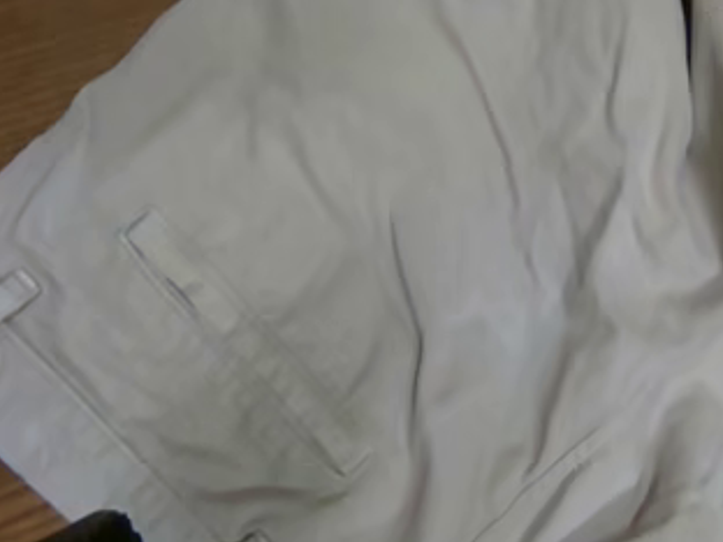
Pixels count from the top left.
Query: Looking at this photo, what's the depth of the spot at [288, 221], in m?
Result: The spot at [288, 221] sits about 0.36 m away.
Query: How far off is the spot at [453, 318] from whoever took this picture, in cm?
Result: That's 35 cm.
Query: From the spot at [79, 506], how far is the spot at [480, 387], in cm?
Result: Roughly 18 cm.
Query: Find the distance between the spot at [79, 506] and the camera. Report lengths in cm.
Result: 34 cm or so.
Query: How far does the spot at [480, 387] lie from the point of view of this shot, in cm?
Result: Approximately 35 cm.
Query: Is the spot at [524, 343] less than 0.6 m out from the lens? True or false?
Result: True.
